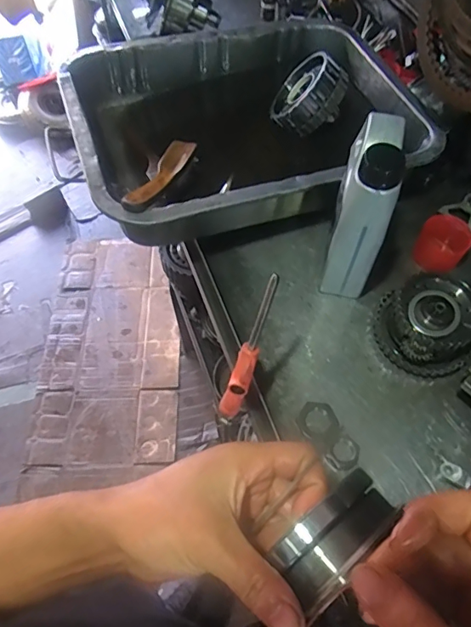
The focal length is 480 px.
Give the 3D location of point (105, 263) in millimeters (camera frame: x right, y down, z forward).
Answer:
(-462, -177, 1708)

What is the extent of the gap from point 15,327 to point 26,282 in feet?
0.550

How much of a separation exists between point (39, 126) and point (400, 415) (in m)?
2.064

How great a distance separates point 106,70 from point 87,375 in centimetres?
98.9

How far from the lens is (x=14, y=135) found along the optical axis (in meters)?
2.211

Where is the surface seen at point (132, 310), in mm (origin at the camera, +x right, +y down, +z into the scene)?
(-353, -10, 1638)

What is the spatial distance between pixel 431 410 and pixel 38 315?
4.564ft

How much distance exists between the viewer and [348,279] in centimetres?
60.2

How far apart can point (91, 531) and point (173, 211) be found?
1.259 ft

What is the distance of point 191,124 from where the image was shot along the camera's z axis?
86.4cm

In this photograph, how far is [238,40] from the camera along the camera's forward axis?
0.798 meters

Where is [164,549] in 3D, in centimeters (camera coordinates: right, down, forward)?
(-3.8, 12.7, 25.8)

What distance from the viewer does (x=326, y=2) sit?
1.034 meters

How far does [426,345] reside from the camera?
0.550 m

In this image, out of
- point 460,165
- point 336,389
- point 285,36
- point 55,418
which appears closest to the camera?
point 336,389

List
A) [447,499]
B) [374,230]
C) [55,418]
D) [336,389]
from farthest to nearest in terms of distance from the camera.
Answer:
[55,418], [336,389], [374,230], [447,499]

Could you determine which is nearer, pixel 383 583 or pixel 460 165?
pixel 383 583

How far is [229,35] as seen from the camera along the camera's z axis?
78.7 cm

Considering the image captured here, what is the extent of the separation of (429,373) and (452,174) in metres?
0.347

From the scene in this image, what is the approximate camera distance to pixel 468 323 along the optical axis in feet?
1.820

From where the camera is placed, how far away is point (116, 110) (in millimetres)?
792

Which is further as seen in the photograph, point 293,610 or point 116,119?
point 116,119

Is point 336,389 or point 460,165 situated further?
point 460,165
